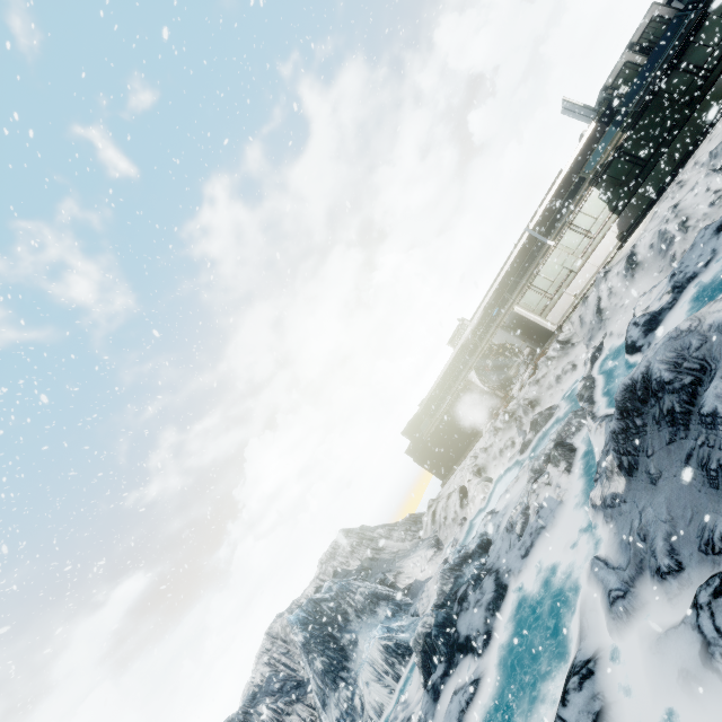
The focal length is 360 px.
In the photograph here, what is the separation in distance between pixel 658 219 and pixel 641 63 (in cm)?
855

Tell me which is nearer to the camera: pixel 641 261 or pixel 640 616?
pixel 640 616

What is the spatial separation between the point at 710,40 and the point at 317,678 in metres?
34.1

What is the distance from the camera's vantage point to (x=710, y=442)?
564 cm

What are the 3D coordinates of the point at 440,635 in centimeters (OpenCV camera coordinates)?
(254, 876, 1151)

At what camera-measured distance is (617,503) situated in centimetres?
795

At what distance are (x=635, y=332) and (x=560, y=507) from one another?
21.5 ft

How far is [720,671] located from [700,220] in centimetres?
1412

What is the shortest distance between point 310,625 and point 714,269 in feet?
80.7

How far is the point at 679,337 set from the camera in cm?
684

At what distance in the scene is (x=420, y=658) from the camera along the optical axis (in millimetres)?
11922

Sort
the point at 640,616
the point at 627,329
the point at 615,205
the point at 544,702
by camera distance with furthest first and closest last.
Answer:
the point at 615,205
the point at 627,329
the point at 544,702
the point at 640,616

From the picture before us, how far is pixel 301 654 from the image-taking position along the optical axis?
790 inches

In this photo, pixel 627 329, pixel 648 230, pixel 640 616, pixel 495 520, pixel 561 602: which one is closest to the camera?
pixel 640 616

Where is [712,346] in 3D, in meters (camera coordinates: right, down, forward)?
(5.91, -0.24, 6.07)

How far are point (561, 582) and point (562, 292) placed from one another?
16.2 m

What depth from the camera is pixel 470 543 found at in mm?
15516

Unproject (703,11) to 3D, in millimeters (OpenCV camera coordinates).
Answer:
(13752, -14024, 14500)

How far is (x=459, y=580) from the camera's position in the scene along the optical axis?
12.9 metres

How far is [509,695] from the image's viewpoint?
326 inches

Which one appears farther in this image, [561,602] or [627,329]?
[627,329]

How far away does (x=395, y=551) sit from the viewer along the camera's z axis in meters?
24.7

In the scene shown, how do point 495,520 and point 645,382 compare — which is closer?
point 645,382
